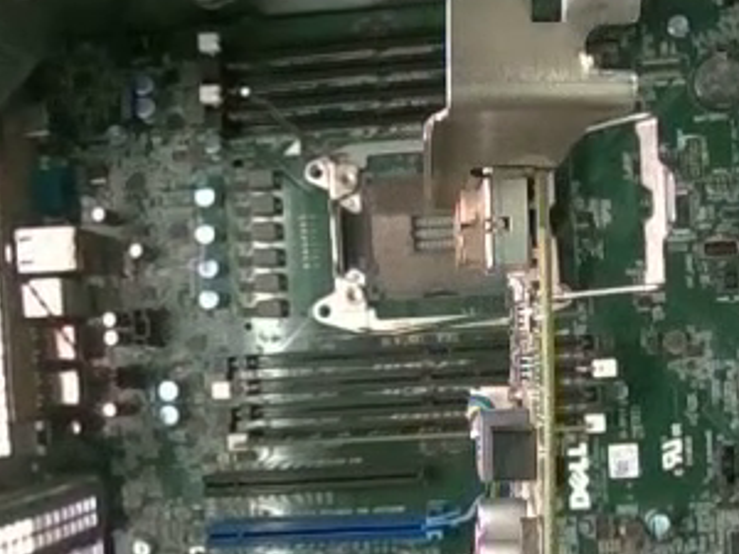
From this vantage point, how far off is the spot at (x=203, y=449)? about 399 millimeters
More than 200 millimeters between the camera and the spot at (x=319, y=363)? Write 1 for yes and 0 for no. 1
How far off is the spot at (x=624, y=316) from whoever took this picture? about 377 millimeters
